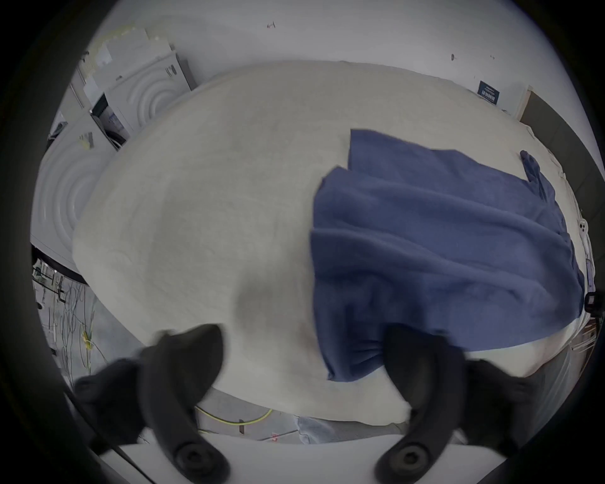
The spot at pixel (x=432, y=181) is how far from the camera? about 16.3 cm
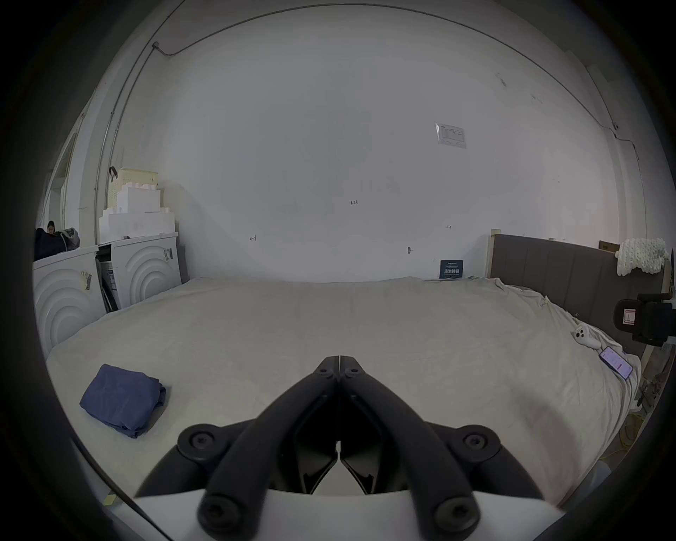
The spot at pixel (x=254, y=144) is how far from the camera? about 105.7 cm
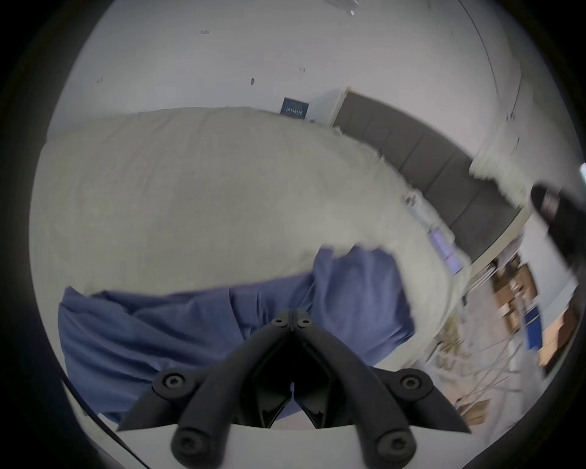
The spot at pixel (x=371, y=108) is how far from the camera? about 70.7 cm
